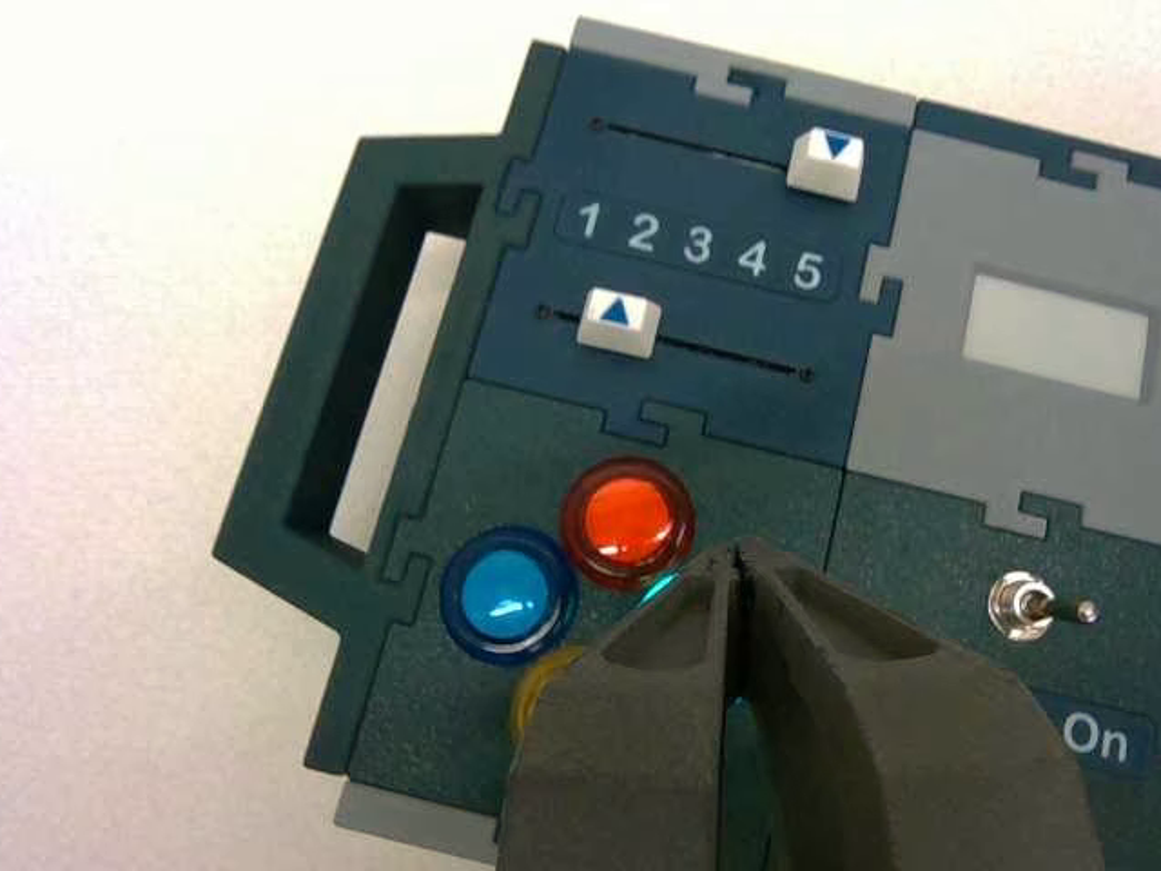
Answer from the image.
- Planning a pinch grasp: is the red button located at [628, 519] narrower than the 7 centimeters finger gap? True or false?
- True.
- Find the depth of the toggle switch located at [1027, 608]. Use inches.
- 7.5 inches.
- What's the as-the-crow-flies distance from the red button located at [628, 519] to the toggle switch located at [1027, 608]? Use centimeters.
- 9.9 centimeters.
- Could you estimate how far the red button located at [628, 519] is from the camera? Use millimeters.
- 188 millimeters.
